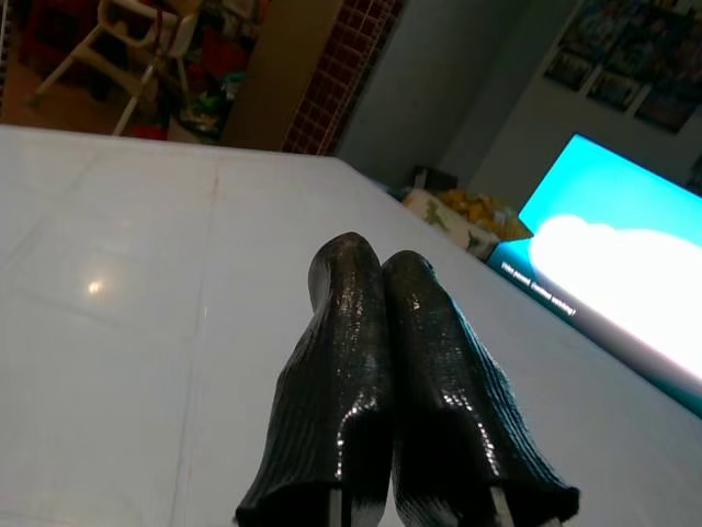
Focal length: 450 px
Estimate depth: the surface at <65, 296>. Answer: about 24.7 centimeters
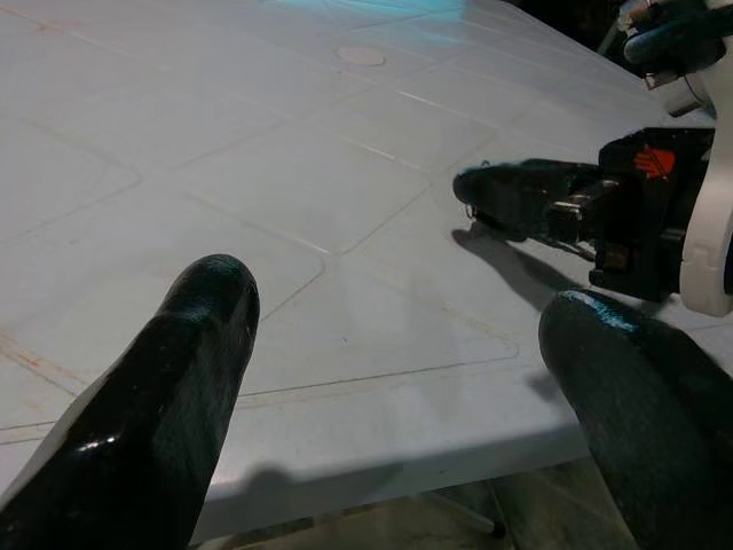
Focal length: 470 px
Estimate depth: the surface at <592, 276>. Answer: about 19.3 centimeters
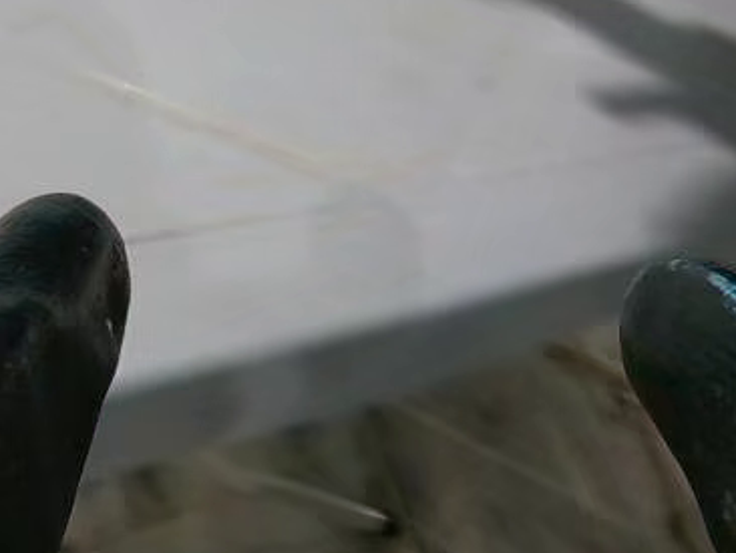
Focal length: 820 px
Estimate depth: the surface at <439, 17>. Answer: about 25.9 centimeters
